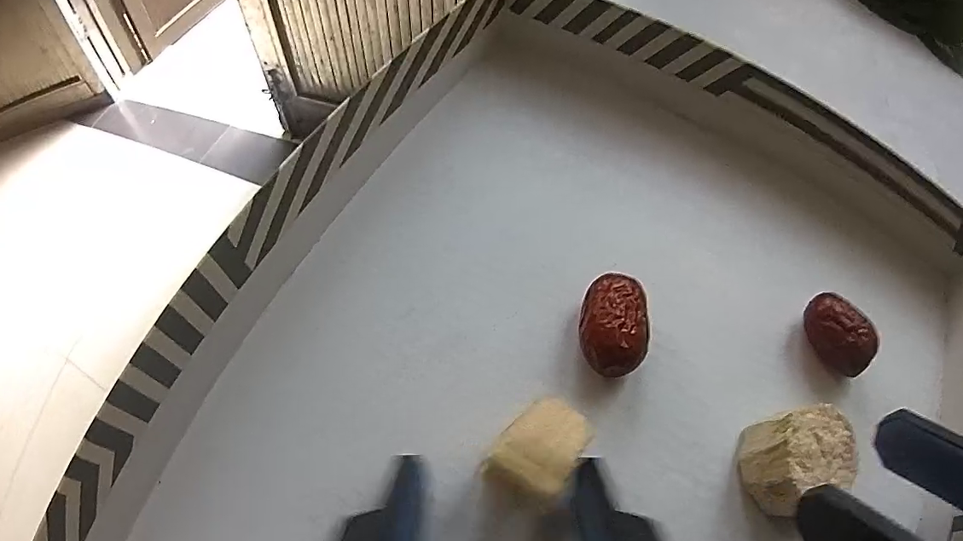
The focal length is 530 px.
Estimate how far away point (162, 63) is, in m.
1.315
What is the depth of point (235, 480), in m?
0.126
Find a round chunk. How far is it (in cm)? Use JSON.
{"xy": [798, 460], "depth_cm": 11.4}
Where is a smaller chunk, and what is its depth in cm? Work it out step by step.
Position in the image: (538, 454)
Opposite edges: (513, 494), (565, 402)
Size in pixels = √((565 − 513)² + (494 − 402)²) = 106 px
Real size ≈ 2.3 cm
Distance from the camera = focal length × real size / size in pixels = 530 × 2.3 / 106 = 11.5 cm
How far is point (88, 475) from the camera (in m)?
0.096
